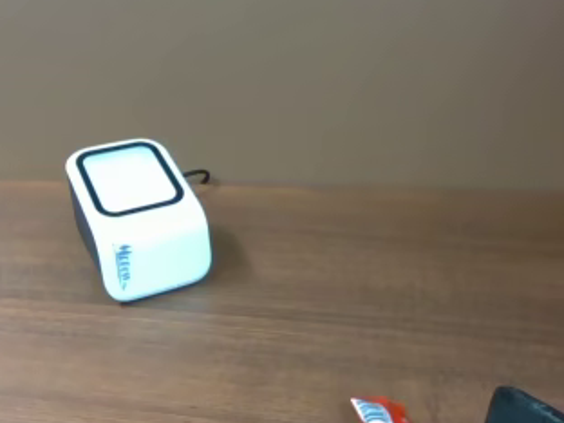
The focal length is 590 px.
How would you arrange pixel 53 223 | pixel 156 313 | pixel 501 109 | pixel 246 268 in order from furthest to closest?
1. pixel 501 109
2. pixel 53 223
3. pixel 246 268
4. pixel 156 313

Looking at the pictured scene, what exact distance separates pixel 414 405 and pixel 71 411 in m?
0.202

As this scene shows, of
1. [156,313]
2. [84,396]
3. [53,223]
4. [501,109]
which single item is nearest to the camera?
[84,396]

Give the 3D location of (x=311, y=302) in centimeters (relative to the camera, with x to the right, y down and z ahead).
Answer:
(2.0, 6.8, 44.5)

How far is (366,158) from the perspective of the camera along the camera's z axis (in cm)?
62.7

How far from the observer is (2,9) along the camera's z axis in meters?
0.562

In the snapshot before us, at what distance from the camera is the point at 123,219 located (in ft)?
1.405

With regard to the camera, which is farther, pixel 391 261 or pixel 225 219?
pixel 225 219

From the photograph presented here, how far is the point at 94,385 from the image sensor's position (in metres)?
0.356

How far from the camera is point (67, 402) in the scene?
0.344 m

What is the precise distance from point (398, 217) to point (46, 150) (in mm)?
389

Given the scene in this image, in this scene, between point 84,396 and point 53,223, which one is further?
point 53,223

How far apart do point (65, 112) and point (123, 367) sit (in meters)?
0.347

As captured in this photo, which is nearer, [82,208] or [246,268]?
[82,208]

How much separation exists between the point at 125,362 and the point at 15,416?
0.248 ft

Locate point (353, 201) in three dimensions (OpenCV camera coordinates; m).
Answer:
(0.069, -0.010, 0.607)

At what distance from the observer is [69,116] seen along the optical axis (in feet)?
2.022

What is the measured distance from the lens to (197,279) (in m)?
0.462

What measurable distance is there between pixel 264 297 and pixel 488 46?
0.320m

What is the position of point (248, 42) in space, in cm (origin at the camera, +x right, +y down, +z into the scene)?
(-3.4, -16.6, 57.2)

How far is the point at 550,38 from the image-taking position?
0.563m

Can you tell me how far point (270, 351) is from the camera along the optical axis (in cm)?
39.4

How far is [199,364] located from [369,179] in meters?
0.324
